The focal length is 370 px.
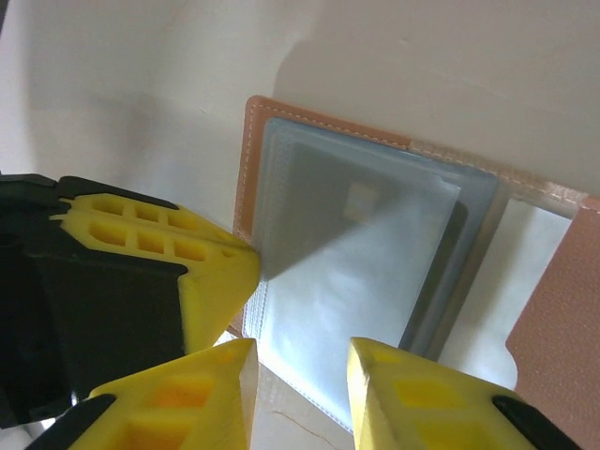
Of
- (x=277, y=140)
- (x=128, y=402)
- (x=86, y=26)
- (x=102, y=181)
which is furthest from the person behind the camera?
(x=102, y=181)

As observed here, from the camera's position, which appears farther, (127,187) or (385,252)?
(127,187)

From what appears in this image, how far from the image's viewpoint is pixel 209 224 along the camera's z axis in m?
0.136

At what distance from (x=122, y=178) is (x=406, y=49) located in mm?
162

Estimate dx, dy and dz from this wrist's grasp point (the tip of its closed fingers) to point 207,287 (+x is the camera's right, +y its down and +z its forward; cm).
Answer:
(-2.8, -1.6, 1.3)

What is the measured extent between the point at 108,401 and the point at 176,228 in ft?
0.227

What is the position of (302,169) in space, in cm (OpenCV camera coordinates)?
(0.1, -1.7, 11.4)

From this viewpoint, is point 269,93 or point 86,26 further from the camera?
point 86,26

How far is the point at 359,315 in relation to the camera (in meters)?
0.113

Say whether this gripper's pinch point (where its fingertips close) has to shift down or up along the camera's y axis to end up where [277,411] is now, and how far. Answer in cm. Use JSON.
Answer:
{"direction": "down", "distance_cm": 5.4}

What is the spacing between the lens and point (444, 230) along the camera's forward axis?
3.61 inches

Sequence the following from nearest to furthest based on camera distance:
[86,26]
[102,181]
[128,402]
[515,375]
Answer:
[128,402] → [515,375] → [86,26] → [102,181]

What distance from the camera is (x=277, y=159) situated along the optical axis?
12.0 cm

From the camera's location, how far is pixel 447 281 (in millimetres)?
97

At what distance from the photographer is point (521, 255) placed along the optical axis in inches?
3.60

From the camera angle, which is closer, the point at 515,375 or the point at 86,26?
the point at 515,375

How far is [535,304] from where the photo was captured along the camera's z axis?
0.285ft

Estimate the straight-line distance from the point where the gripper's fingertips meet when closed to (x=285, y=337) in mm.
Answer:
44

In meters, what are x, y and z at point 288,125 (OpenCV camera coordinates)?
(-0.003, -0.032, 0.116)

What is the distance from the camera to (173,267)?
0.101 m

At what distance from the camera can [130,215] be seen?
11.9 cm

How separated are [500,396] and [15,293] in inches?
4.29

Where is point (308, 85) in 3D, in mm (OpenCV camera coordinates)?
(3, -45, 118)

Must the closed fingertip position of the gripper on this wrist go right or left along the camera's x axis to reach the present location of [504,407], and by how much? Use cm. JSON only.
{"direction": "right", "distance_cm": 3.3}

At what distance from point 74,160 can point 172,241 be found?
0.157 metres

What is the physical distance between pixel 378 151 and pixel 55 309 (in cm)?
9.2

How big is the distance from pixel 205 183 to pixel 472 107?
108 millimetres
